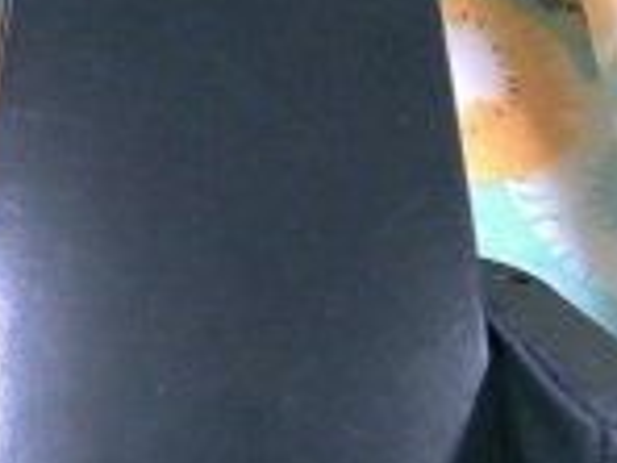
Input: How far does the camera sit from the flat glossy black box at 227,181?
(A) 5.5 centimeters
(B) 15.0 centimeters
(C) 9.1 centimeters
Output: C
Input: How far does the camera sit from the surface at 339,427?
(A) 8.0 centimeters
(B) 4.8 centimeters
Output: A
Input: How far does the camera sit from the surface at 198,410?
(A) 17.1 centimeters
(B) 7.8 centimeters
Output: B
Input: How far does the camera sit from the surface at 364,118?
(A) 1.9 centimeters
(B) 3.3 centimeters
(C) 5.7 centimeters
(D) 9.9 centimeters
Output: D
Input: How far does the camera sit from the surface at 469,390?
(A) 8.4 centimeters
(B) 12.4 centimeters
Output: A
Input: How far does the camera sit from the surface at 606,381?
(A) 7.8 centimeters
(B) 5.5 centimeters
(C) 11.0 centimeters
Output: A
